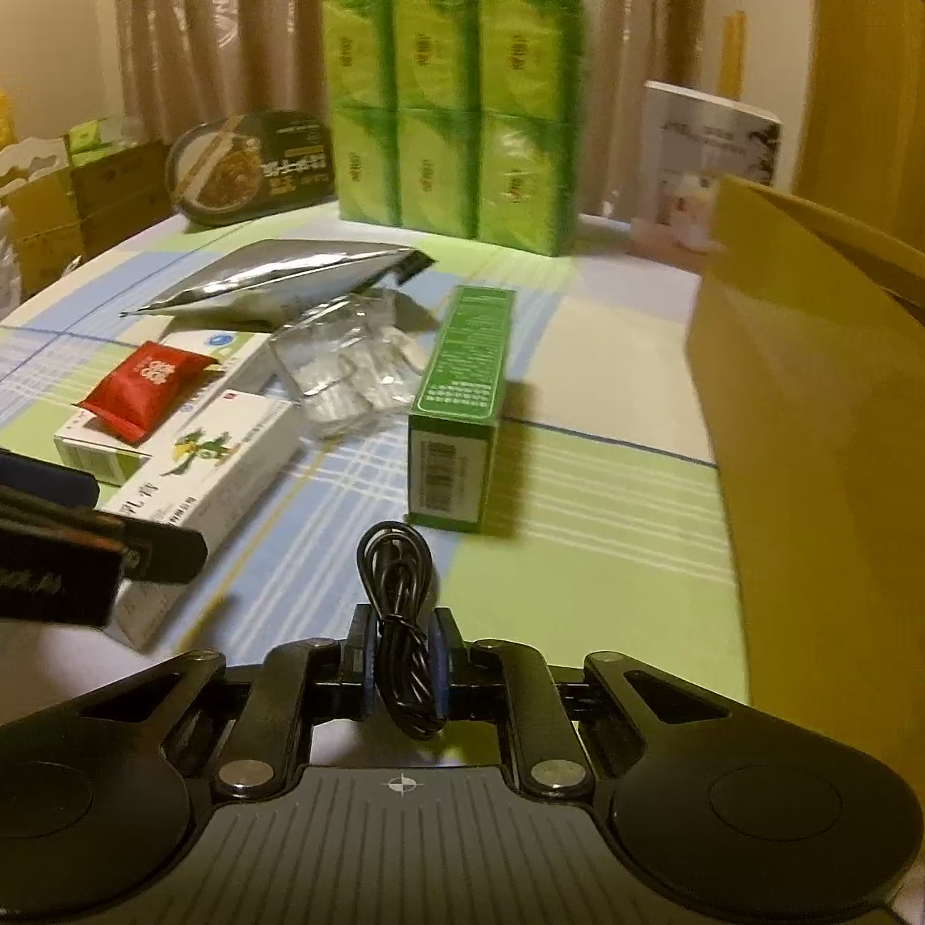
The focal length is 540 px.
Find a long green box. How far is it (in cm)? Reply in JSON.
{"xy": [456, 413], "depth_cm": 17.6}
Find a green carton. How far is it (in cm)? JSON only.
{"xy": [527, 207], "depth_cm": 41.9}
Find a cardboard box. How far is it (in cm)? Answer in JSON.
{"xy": [203, 483], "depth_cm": 19.4}
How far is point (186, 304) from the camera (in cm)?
29.3
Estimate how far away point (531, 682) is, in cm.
8.2
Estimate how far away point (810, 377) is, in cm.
13.7
